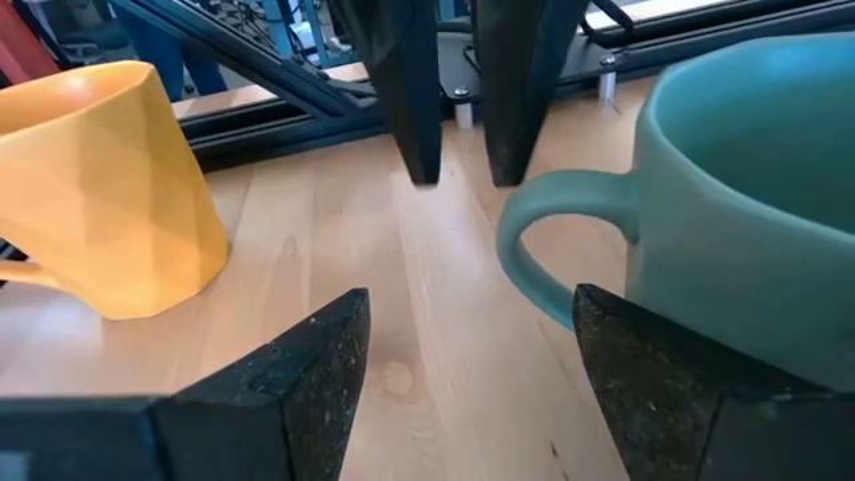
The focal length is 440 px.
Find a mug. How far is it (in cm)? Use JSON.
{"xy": [111, 221], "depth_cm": 17.7}
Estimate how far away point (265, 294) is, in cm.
21.0
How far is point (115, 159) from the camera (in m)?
0.167
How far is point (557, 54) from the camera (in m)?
0.124
